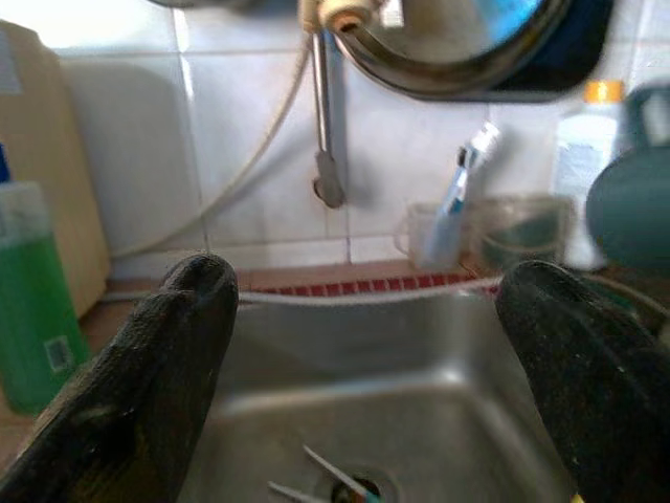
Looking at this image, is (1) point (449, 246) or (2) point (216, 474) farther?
(1) point (449, 246)

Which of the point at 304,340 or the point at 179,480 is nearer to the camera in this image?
the point at 179,480

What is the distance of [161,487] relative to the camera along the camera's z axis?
0.066 metres

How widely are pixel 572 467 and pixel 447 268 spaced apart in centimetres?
47.1

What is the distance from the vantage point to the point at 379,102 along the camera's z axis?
515 mm

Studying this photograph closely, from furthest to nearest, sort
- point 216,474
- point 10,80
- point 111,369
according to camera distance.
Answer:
1. point 216,474
2. point 10,80
3. point 111,369

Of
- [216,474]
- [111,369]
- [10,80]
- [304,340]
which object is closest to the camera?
[111,369]

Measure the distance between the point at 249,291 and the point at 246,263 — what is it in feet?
0.215

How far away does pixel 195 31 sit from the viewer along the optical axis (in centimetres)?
46.4

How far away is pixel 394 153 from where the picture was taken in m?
0.539

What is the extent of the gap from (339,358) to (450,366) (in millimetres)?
141

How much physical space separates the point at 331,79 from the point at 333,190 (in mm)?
138

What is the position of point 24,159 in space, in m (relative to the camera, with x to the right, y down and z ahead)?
(-0.255, -0.072, 0.339)

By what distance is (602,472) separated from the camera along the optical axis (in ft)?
0.217

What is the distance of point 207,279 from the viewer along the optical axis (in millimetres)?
89

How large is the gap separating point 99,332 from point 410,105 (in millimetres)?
433

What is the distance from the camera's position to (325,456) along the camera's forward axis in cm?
45.8

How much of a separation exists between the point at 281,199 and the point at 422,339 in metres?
0.249

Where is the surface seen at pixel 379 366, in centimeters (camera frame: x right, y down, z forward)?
(5.2, 14.8, 53.2)

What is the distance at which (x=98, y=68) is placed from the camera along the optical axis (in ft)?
1.514

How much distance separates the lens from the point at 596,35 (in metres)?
0.484

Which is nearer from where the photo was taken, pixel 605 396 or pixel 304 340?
pixel 605 396

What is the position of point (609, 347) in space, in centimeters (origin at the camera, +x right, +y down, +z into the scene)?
(4.3, 1.6, 6.6)
